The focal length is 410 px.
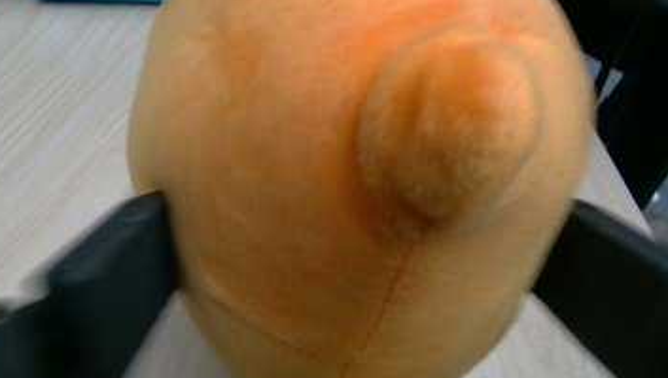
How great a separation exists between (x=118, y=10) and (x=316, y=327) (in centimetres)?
28.7

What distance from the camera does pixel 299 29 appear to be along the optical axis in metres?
0.064

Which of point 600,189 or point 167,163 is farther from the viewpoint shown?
point 600,189

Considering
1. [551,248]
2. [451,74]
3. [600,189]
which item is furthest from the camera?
[600,189]

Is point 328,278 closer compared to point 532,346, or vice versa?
point 328,278

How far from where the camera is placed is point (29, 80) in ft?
0.690

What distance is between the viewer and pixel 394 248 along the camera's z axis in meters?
0.063

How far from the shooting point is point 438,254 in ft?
0.211

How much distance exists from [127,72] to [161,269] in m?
0.189

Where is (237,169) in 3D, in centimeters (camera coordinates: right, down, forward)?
(-1.6, -0.3, 6.5)

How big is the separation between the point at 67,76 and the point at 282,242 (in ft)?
0.707

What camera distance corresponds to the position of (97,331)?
5.8 cm

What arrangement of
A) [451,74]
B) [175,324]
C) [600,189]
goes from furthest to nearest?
[600,189]
[175,324]
[451,74]

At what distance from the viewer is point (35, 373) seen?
53 mm

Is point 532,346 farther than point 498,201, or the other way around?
point 532,346

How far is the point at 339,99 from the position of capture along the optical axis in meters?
0.060

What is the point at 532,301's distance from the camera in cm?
16.0

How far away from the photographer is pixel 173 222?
7.8cm

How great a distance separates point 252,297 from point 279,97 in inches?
1.38

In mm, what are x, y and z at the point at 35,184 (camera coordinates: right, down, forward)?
(-126, -2, 166)

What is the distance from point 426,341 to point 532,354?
9.7 cm

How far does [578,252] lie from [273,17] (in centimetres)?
6.9

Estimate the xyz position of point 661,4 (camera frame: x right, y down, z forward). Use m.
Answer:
(0.233, -0.132, 0.300)
